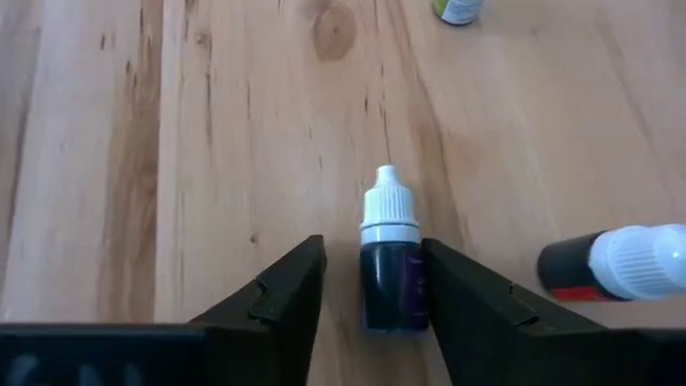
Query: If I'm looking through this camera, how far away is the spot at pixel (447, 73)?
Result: ~11.3 centimetres
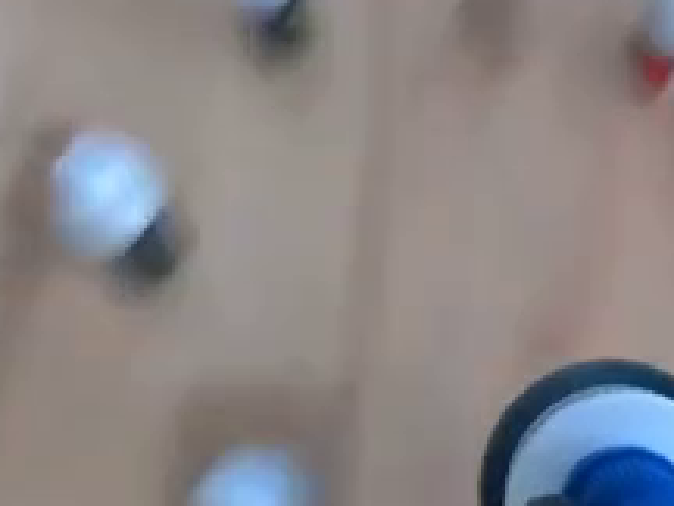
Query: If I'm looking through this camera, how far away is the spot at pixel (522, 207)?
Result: ~25.1 centimetres
